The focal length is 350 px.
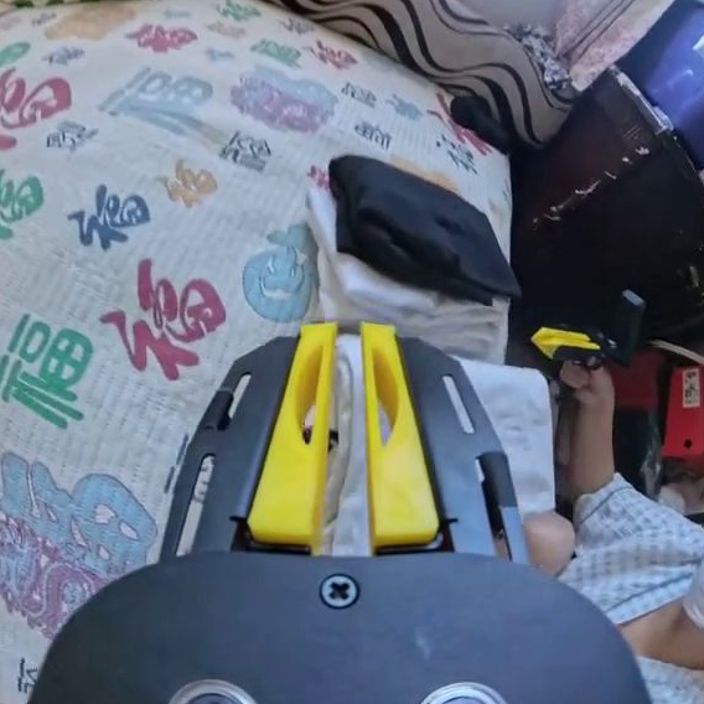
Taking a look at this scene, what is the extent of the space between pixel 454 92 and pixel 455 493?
102.9 centimetres

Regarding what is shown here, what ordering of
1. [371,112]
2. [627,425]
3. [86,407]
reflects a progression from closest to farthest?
[86,407], [371,112], [627,425]

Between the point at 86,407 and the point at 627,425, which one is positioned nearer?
the point at 86,407

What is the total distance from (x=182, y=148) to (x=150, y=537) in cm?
47.1

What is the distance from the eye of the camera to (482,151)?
71.9cm

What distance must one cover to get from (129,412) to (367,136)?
56.8cm

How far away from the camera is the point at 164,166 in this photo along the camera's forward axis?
37.1 centimetres

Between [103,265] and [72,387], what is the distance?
135 millimetres

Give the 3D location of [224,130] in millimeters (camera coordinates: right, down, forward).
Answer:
(-189, -322, 426)

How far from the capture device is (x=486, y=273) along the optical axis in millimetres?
422

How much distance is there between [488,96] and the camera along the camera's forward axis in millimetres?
736

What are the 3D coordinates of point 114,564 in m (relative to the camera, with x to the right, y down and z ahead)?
(-0.220, 0.206, 0.249)

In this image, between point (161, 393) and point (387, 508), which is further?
point (161, 393)

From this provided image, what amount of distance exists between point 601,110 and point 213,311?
0.998m

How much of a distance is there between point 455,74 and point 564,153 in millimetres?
363

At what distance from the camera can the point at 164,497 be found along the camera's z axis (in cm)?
28.9

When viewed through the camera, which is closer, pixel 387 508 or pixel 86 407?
pixel 387 508

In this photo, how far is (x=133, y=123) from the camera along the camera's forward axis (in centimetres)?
36.2

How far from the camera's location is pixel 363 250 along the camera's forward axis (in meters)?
0.337

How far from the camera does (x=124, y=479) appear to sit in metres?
0.278

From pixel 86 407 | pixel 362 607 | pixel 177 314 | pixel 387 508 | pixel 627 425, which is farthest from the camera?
pixel 627 425

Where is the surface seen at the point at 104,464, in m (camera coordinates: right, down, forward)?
(-0.232, 0.112, 0.272)

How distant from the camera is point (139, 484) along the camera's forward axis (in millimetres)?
283
